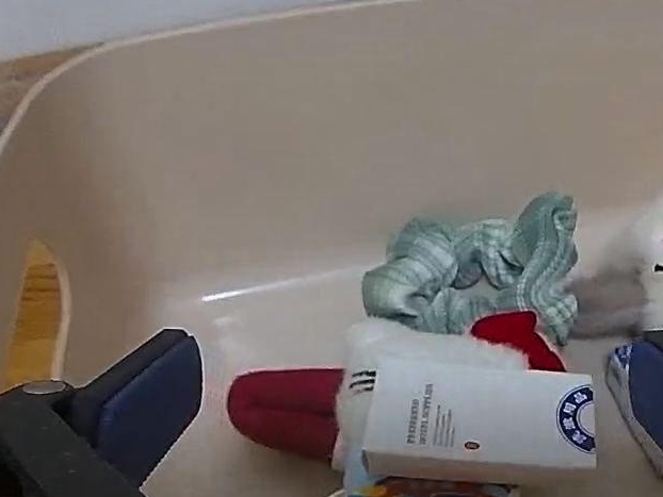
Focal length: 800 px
Farther one, the white box seen at (458, 423) or the beige plastic bin?
the beige plastic bin
How long is the white box seen at (458, 423) physically?
approximately 0.061 m
Distance from the white box seen at (458, 423) to the beige plastic bin seen at (215, 182)?
approximately 0.139 m
